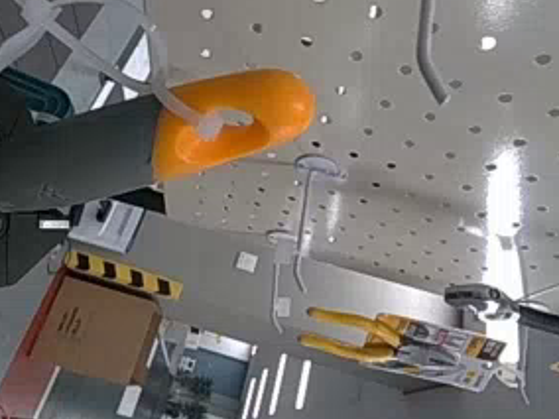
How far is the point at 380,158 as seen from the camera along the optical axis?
31.9 centimetres

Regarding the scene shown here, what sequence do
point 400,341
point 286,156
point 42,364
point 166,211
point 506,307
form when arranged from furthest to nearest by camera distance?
point 42,364
point 166,211
point 400,341
point 286,156
point 506,307

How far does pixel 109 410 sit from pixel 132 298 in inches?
52.86

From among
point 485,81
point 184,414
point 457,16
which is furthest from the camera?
point 184,414

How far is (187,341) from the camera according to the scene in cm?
381.3

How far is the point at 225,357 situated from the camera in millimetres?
3809

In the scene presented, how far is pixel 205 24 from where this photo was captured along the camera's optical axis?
0.808 ft

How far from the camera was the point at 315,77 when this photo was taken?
0.265 metres

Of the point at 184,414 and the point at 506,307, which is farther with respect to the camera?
the point at 184,414

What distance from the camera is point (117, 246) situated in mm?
2650

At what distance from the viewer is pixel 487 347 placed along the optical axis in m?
0.444

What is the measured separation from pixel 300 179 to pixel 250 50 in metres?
0.137

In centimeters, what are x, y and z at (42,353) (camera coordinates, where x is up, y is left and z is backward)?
(-88.7, 145.7, -249.1)

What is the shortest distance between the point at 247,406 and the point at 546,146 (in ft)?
12.247

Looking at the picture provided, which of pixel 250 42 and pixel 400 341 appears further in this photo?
pixel 400 341

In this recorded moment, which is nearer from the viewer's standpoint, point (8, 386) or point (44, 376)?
point (8, 386)

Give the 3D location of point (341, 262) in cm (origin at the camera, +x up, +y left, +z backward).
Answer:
(-6.1, -7.0, -50.1)

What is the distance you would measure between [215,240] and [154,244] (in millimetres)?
417

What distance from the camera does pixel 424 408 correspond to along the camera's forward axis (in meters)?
3.143

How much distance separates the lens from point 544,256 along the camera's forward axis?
39.1cm

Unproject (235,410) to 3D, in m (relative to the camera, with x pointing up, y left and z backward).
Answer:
(-1.724, 0.384, -3.625)

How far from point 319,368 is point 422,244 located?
3683 millimetres

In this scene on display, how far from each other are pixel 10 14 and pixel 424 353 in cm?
62.9
